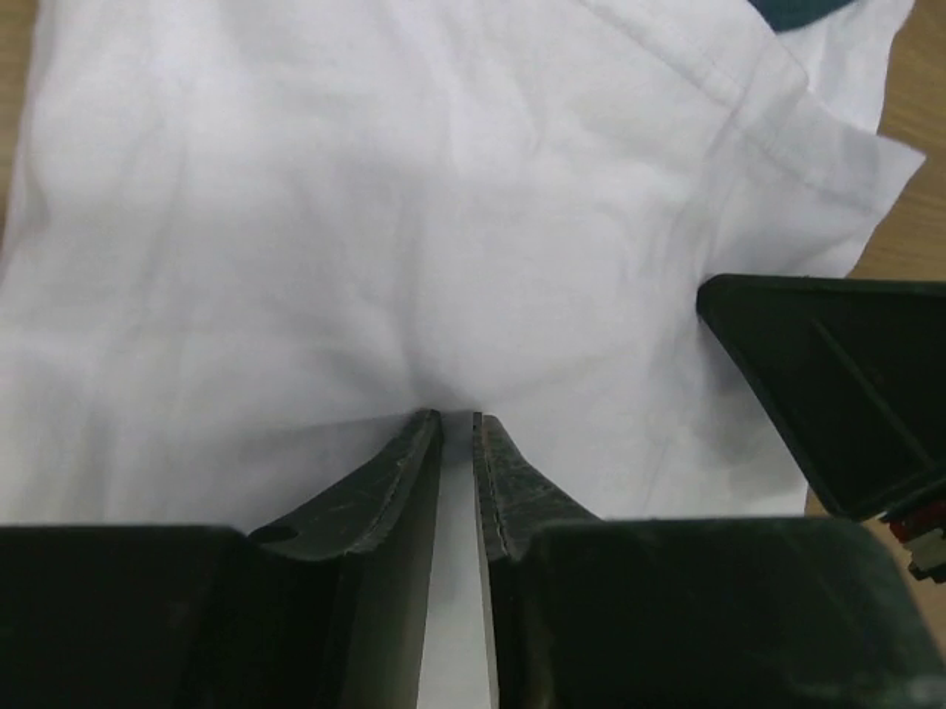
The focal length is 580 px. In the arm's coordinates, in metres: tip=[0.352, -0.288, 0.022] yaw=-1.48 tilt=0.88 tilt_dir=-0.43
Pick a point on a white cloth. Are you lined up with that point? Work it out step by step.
White cloth: at (303, 220)
Where the gripper would land if lowered straight down: (454, 425)
Error right in the image: about -0.037 m
Error up in the image: about 0.051 m
Image right, in the arm's axes = (cos(yaw), sin(yaw)) = (cos(-1.48), sin(-1.48)) = (0.091, -0.996)
Image up, in the arm's axes = (-sin(yaw), cos(yaw)) = (0.996, 0.091)
Move = error right * image right + error up * image up = -0.037 * (0.091, -0.996) + 0.051 * (0.996, 0.091) = (0.047, 0.041) m
Goal = tip + move = (0.352, -0.288) + (0.047, 0.041) = (0.399, -0.247) m
Length of the move = sqrt(0.047^2 + 0.041^2) = 0.062 m
Lined up (within 0.02 m)? 0.062 >= 0.02, so no
